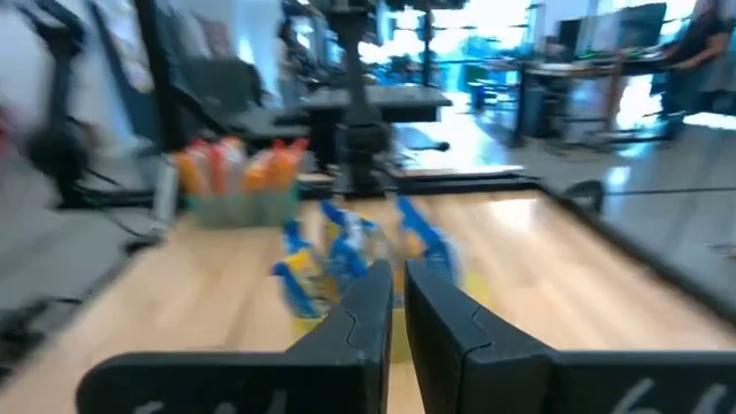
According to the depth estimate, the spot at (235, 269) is 51.9 cm from the camera.
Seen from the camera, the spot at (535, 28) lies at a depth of 469.8 cm.
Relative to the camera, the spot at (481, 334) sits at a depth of 6.3 cm.
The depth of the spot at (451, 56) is 502.3 cm.
